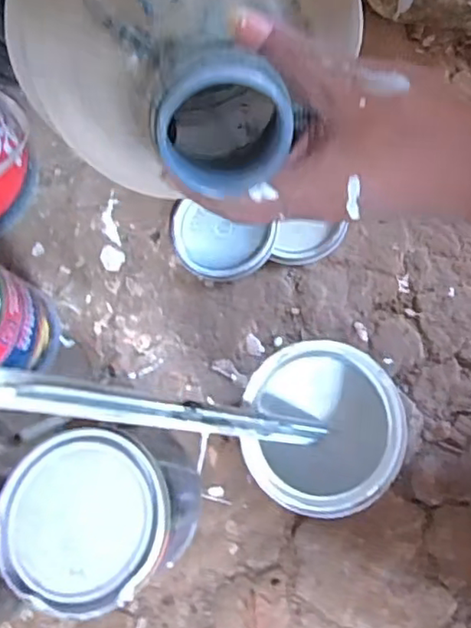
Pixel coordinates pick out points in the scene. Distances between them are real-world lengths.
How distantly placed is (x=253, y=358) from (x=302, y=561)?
0.542ft

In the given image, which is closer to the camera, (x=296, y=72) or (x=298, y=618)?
(x=296, y=72)

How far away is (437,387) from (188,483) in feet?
0.75

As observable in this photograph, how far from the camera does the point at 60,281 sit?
58.7 cm

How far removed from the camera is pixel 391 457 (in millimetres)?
406

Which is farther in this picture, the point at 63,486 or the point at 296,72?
the point at 63,486

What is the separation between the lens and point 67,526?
16.21 inches

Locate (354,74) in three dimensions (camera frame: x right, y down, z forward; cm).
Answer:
(4.8, -9.7, 22.5)

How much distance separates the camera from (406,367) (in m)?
0.54

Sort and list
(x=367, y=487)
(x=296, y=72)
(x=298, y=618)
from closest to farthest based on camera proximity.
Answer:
(x=296, y=72), (x=367, y=487), (x=298, y=618)

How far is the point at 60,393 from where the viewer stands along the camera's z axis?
0.985ft

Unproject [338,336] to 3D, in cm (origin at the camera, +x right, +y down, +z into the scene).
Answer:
(9.6, 1.4, 55.5)

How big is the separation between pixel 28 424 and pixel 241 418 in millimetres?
254

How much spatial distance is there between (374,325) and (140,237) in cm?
23.8

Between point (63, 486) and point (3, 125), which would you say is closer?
point (63, 486)

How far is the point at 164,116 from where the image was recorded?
0.23 m

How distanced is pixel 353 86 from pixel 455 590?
16.84 inches

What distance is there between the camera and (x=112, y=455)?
1.373 feet

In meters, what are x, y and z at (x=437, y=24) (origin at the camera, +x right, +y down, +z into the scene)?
(0.221, -0.316, 0.594)

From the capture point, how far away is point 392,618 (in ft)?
1.67

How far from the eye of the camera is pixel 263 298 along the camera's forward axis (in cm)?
56.7

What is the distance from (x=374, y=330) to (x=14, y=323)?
30.3 cm

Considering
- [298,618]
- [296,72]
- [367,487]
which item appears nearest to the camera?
[296,72]
